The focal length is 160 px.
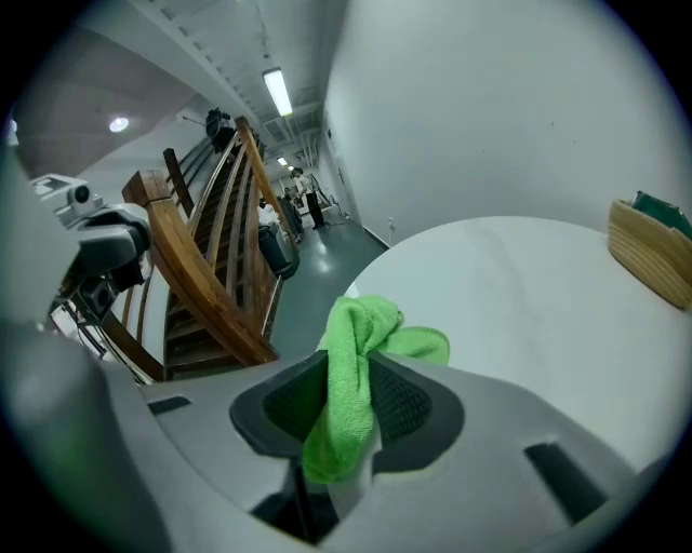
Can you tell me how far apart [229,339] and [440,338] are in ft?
3.158

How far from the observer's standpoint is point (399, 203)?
115.0 centimetres

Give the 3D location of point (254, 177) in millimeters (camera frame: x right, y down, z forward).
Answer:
(-1347, -1383, 2000)

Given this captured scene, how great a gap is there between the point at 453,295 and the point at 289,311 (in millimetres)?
1489

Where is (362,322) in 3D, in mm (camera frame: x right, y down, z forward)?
(11, 36, 114)

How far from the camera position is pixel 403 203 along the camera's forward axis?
42.85 inches

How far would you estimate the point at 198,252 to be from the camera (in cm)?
61.3

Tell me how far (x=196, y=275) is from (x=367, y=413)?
82.6cm

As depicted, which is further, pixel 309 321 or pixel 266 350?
pixel 309 321

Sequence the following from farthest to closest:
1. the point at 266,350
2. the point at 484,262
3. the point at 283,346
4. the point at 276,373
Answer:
the point at 283,346, the point at 266,350, the point at 484,262, the point at 276,373

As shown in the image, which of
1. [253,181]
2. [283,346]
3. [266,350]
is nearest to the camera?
[266,350]

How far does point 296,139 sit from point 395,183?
368.5 centimetres

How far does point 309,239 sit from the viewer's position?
3076 mm

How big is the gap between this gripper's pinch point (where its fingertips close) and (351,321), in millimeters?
22

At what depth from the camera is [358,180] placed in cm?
192.1

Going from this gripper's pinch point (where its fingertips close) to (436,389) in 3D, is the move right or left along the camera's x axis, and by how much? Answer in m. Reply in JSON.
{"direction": "right", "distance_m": 0.043}

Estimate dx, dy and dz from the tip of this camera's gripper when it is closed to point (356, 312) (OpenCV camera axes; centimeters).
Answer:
(1.4, -2.4, 0.9)

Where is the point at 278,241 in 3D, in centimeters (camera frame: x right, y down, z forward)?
(-82.3, -37.1, 185.7)

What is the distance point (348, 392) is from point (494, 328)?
0.454ft

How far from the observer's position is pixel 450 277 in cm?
19.0

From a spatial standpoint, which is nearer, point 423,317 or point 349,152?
point 423,317

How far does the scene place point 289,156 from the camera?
3.428 meters

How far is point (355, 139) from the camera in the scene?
1454 millimetres

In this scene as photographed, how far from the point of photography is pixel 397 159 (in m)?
0.923

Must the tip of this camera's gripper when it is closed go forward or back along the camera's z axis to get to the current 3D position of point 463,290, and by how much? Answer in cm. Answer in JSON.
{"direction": "forward", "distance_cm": 5.9}

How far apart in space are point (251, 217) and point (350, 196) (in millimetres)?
1629

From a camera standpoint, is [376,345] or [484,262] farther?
[484,262]
